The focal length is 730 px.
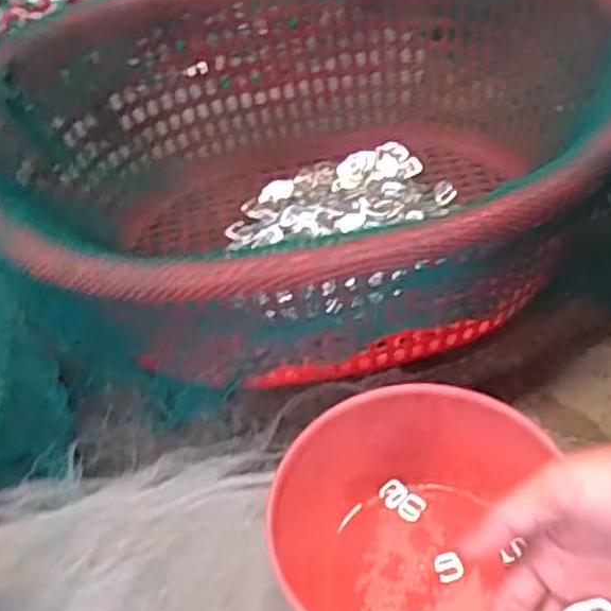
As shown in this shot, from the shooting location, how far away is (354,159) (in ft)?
2.505

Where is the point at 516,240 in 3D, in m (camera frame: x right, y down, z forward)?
(0.143, -0.044, 0.485)

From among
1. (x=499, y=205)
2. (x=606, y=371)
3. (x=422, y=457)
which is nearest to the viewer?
(x=499, y=205)

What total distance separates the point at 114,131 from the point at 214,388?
0.983 ft

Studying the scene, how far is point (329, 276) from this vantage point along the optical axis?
0.461 m

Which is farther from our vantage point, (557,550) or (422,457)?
(422,457)

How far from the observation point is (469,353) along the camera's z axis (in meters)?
0.611

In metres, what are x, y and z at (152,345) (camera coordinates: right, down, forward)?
(-0.111, 0.030, 0.551)

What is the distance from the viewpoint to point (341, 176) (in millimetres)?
765

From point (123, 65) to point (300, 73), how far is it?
17.8 centimetres

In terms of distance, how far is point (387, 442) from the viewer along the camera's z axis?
1.745ft

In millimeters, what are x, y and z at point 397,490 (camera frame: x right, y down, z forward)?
(69, 137, 533)

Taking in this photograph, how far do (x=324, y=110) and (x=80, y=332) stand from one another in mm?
382

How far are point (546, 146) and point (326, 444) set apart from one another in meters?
0.417

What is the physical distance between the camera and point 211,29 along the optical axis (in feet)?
2.398

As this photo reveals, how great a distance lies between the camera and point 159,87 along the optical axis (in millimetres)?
741

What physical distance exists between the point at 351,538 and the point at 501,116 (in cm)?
46.9

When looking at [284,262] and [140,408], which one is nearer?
[284,262]

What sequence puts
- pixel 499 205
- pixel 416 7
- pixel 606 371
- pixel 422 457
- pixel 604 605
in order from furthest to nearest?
pixel 416 7 → pixel 606 371 → pixel 422 457 → pixel 499 205 → pixel 604 605

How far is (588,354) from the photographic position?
0.606 m

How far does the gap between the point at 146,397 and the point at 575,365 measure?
354mm

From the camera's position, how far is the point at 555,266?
0.565 m

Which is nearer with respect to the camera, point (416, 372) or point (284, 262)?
point (284, 262)
